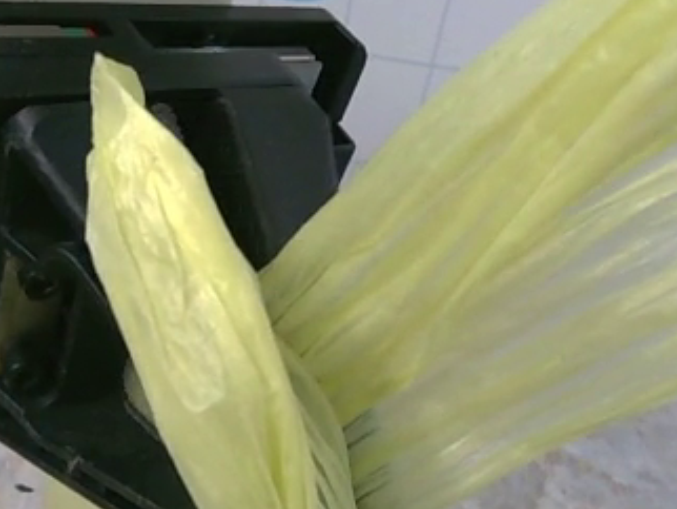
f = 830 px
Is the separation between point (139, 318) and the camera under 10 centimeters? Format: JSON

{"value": true}

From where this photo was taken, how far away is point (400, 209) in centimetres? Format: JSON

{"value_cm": 10}

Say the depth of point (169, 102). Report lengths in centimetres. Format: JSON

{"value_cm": 12}

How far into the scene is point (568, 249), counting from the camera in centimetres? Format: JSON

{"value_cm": 10}

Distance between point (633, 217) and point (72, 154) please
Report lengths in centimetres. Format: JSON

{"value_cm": 7}

